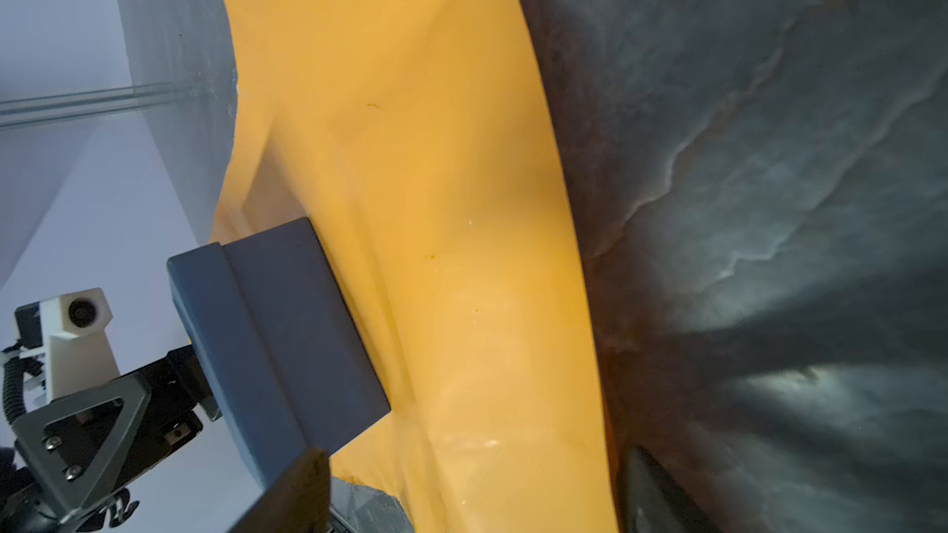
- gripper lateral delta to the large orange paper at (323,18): Left by 1.8 in.
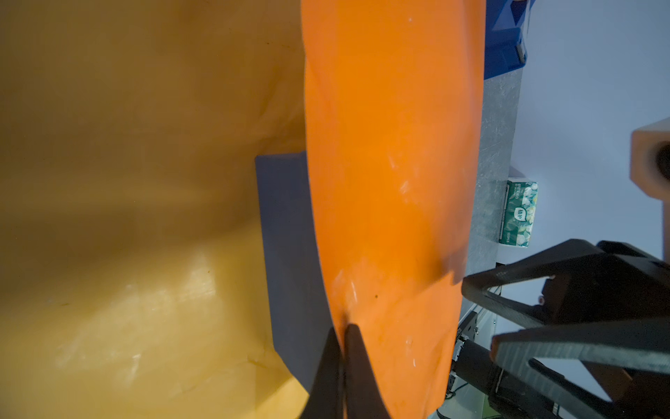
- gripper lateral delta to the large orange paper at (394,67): Right by 0.8 in.
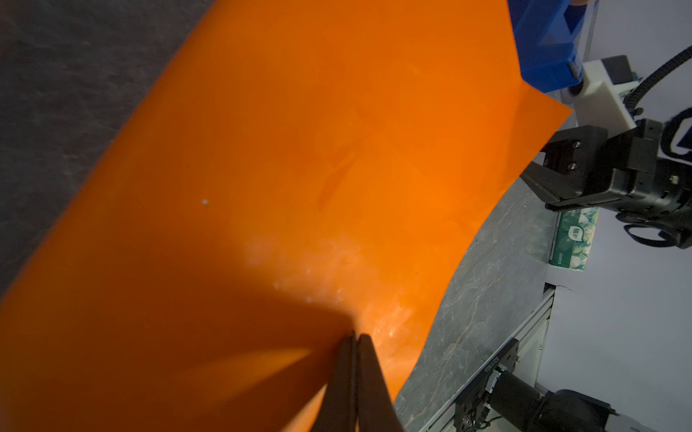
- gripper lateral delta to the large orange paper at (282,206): Left by 0.7 in.
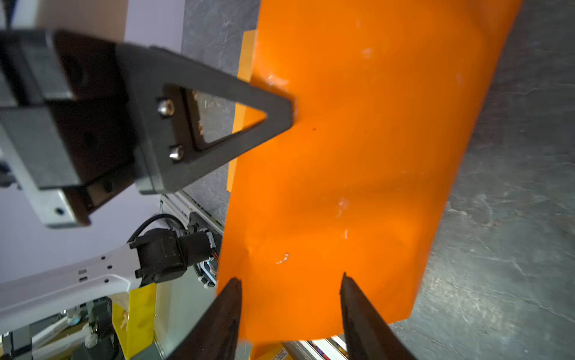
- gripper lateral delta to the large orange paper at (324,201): Right by 1.0 in.
